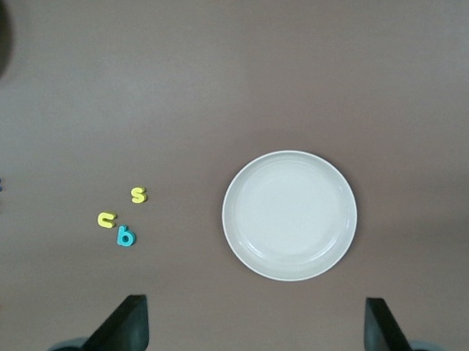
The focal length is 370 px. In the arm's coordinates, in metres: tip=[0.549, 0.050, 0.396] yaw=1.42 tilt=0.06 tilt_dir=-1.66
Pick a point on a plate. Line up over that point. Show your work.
Plate: pixel (288, 207)
Going straight down, the gripper lands at: (290, 179)
Offset right in the picture ≈ -0.002 m
Offset up in the picture ≈ -0.044 m
Picture right, in the arm's axes = (cos(yaw), sin(yaw)) = (cos(1.42), sin(1.42)) = (0.150, 0.989)
Picture up, in the arm's axes = (-sin(yaw), cos(yaw)) = (-0.989, 0.150)
Move = offset right * picture right + offset up * picture up = -0.002 * (0.150, 0.989) + (-0.044) * (-0.989, 0.150) = (0.043, -0.009) m
New position = tip + move = (0.549, 0.050) + (0.043, -0.009) = (0.592, 0.041) m
Length of the move = sqrt(0.043^2 + (-0.009)^2) = 0.044 m
Lined up before moving (within 0.02 m)? 0.044 >= 0.02, so no
